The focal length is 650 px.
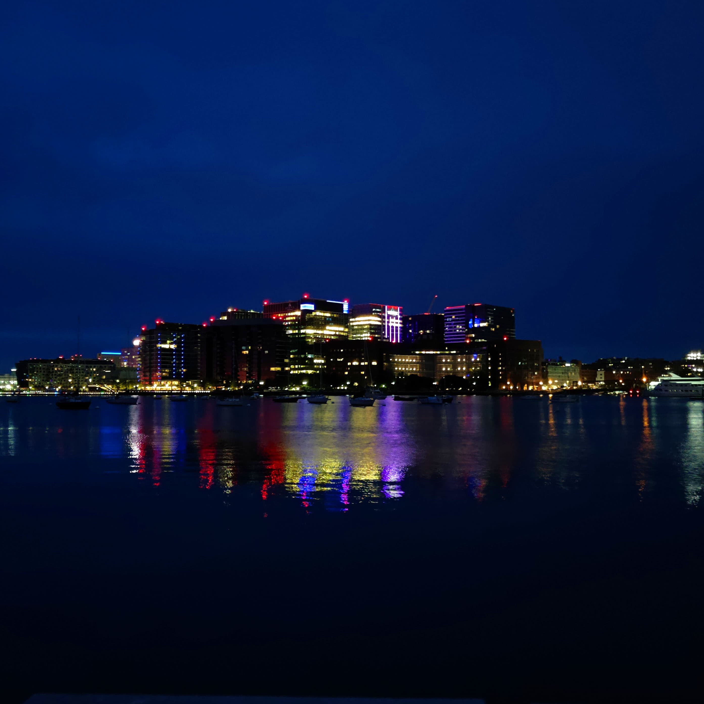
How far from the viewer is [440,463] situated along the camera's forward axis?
30.7 m

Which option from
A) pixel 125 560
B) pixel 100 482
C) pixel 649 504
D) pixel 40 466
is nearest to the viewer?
pixel 125 560

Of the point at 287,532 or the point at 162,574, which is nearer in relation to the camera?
the point at 162,574

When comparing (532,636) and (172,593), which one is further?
(172,593)

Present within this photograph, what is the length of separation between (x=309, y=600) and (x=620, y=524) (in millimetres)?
9663

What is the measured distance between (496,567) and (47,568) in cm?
864

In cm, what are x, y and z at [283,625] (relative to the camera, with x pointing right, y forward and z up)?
(-99, 943, -398)

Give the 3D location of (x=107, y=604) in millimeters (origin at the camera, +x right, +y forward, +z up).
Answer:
(-3893, 10332, -4032)

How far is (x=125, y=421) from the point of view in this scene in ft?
259

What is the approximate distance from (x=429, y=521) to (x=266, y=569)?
559 cm

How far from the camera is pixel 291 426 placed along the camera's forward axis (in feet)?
210

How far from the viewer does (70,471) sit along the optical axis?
91.7 feet

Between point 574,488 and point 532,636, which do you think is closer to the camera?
point 532,636

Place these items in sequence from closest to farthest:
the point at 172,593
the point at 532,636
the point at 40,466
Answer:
the point at 532,636 → the point at 172,593 → the point at 40,466

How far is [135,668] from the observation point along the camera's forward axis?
8.06 meters

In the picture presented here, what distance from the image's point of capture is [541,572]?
39.9 feet

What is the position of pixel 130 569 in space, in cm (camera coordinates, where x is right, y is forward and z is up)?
(-422, 1236, -415)

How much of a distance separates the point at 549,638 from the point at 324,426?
182ft

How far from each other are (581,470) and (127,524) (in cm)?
1955

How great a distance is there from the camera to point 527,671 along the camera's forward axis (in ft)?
26.3

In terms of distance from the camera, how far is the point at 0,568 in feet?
41.1

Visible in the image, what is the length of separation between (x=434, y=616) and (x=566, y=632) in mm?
1896

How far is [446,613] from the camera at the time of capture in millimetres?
9973
